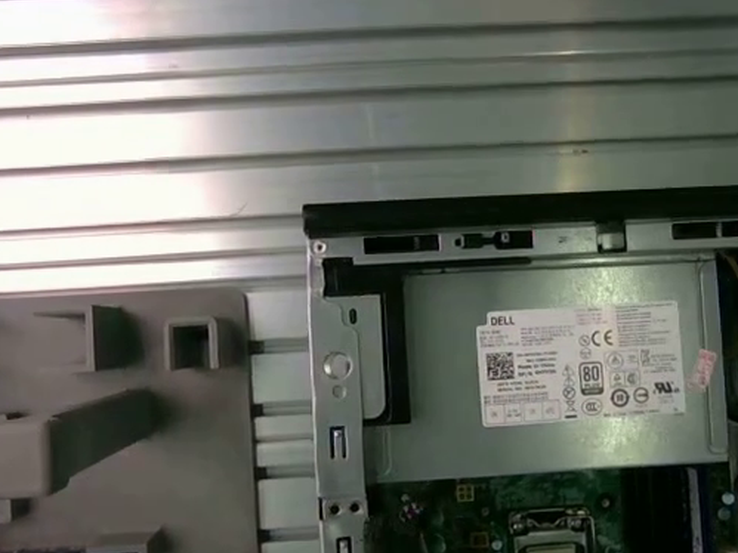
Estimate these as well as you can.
Where in the image do you see a grey holder, and how far from the camera (in metres)?
Answer:
218,439, 0.358 meters
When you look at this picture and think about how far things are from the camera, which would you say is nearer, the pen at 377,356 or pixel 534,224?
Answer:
I can't answer that: there isn't a pen in the photo.
